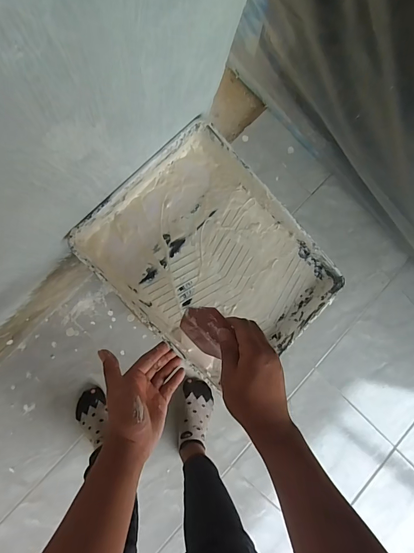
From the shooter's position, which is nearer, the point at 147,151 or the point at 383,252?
the point at 147,151

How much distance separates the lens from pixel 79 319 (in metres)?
0.938

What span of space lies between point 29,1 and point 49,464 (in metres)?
1.067

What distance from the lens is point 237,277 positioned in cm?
54.1

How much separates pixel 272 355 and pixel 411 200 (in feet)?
1.895

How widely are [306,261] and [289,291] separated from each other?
0.058 m

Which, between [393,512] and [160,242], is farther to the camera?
[393,512]

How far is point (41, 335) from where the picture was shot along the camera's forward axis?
3.012 ft

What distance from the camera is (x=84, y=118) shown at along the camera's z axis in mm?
248

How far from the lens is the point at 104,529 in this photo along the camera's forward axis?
0.330 m

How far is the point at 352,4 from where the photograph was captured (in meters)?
0.485

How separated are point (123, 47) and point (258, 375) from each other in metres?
0.324

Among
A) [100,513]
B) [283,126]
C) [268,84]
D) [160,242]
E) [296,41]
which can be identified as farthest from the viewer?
[283,126]

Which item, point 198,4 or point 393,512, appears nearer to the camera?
point 198,4

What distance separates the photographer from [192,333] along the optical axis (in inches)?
18.23

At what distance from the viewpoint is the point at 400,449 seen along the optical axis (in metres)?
1.111

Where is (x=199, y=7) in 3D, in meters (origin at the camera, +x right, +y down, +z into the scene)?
(-0.006, -0.206, 0.247)

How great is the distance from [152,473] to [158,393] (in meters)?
0.656

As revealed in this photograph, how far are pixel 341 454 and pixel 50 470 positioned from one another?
86.7cm

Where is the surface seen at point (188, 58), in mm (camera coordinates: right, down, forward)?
(-17, -205, 304)

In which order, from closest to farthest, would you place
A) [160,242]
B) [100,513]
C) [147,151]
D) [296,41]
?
[100,513] → [147,151] → [160,242] → [296,41]

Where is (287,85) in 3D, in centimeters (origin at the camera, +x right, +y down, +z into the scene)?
(20.0, -47.3, 80.4)

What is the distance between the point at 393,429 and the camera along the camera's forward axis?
1.097 m
